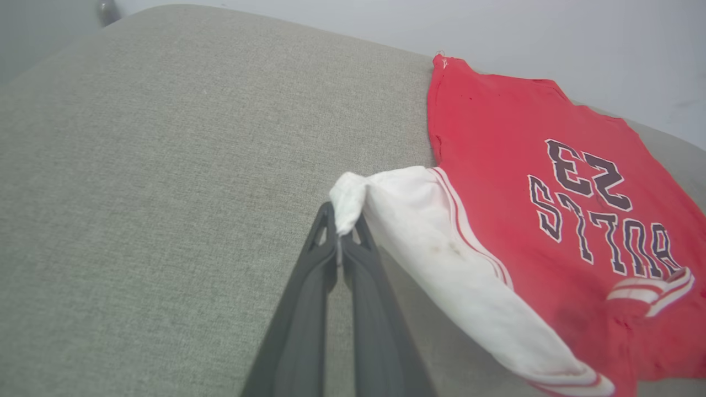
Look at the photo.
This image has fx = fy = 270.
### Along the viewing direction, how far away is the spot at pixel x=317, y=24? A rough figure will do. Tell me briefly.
The depth of the spot at pixel x=317, y=24 is 59 centimetres.

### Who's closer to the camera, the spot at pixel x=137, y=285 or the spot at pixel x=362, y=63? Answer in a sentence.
Looking at the spot at pixel x=137, y=285 and the spot at pixel x=362, y=63, the camera sits closer to the spot at pixel x=137, y=285.

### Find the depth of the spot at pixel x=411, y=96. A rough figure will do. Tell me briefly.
The spot at pixel x=411, y=96 sits 31 centimetres from the camera.

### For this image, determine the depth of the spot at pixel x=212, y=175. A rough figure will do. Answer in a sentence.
The depth at the spot at pixel x=212, y=175 is 20 centimetres.

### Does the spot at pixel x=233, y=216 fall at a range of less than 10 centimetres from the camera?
No

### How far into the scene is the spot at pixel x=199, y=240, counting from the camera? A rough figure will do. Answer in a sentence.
The spot at pixel x=199, y=240 has a depth from the camera of 17 centimetres.

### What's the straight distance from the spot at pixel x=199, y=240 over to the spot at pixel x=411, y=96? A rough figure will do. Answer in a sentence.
Taking depth into account, the spot at pixel x=199, y=240 and the spot at pixel x=411, y=96 are 26 centimetres apart.

